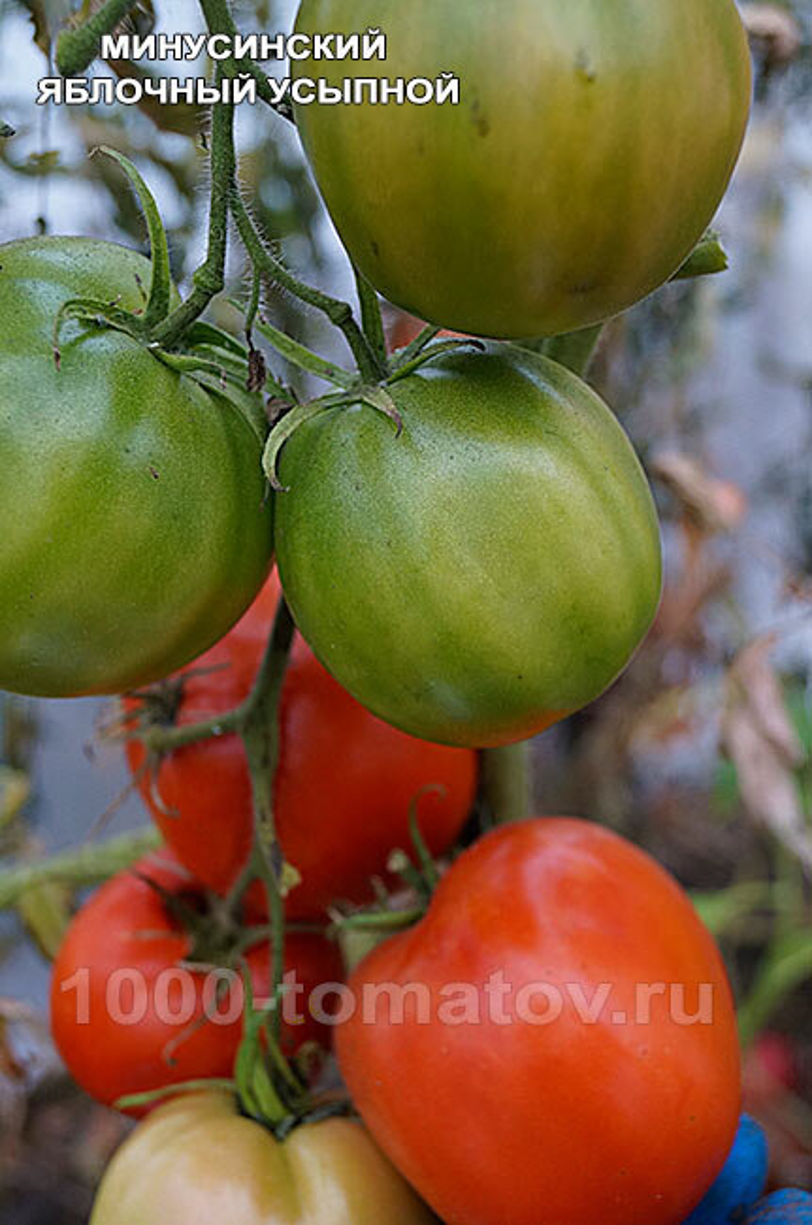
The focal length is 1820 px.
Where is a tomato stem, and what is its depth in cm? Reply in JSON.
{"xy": [262, 777], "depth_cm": 36.8}
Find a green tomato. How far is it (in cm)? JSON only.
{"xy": [470, 547], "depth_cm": 29.8}
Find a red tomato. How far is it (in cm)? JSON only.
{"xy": [313, 777], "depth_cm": 38.3}
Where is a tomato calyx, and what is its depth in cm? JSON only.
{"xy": [353, 394], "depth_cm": 31.1}
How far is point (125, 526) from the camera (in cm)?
29.8
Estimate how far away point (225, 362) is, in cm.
32.7
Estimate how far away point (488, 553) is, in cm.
29.9
